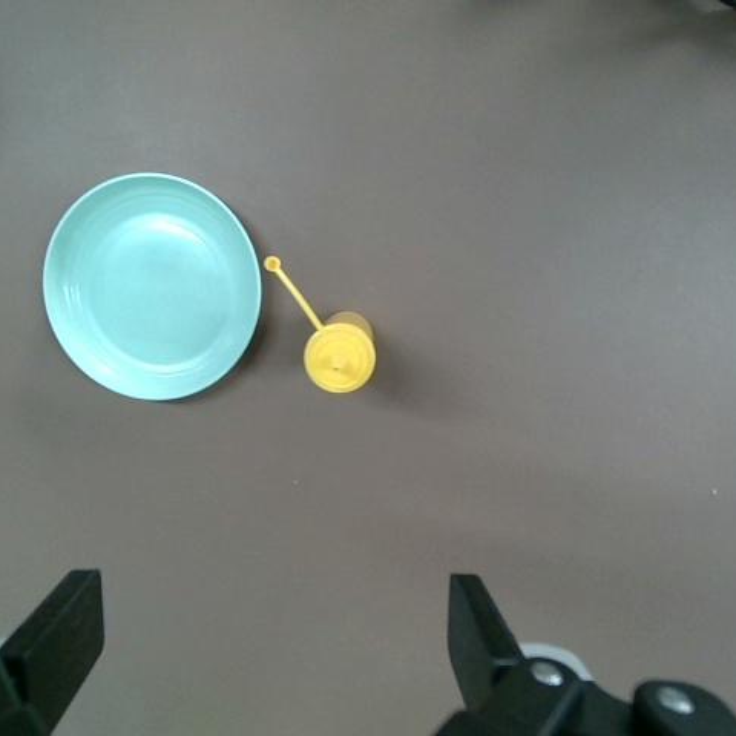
> To point the jaws dead-on at the mint-green plate at (151, 267), how much should they move horizontally and vertically in the gripper frame? (in millimeters)
You'd go 139 mm left and 109 mm up.
